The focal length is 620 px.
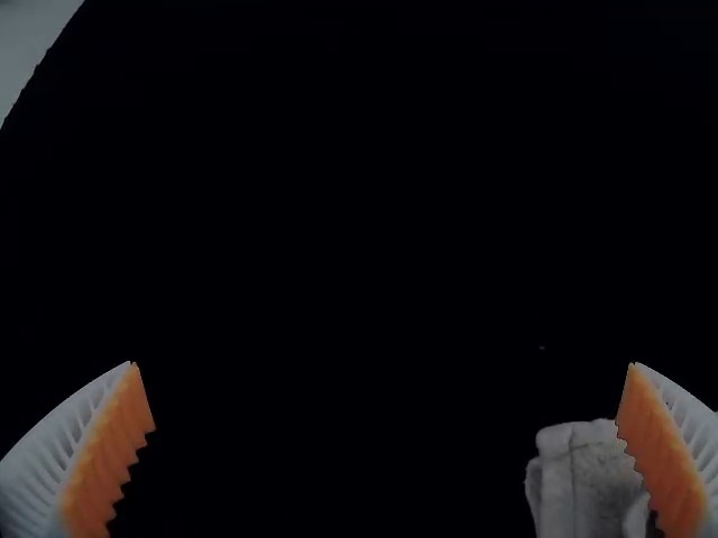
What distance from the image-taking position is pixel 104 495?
3.79 inches

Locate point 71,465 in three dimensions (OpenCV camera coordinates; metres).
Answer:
(-0.055, 0.032, 0.088)

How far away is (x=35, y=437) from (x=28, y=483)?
0.035 feet

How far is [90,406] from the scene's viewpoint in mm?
102

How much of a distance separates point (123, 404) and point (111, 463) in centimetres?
1.3

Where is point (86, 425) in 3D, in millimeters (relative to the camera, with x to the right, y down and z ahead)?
(-56, 27, 98)

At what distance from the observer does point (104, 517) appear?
9.5cm

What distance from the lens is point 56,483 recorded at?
0.277 ft

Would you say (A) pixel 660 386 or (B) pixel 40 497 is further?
(A) pixel 660 386

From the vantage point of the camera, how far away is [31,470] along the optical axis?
84 mm

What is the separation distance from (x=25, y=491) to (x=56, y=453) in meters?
0.011

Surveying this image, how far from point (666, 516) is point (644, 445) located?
0.70 inches

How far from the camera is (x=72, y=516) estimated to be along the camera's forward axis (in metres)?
0.082

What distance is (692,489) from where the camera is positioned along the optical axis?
90 mm

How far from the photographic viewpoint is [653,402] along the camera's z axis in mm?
109

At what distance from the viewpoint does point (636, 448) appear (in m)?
0.116

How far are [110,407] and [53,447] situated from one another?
0.053ft

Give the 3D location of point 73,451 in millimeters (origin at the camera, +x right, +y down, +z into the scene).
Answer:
(-56, 30, 91)

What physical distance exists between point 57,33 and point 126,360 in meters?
0.344

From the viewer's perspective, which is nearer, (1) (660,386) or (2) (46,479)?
(2) (46,479)
